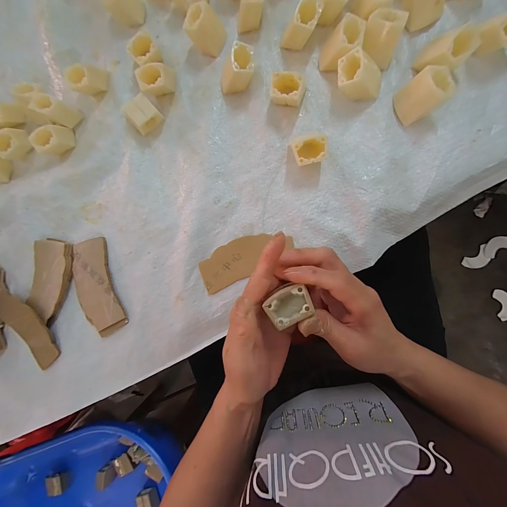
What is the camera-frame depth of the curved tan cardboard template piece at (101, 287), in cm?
30.2
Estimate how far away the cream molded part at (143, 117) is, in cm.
30.4
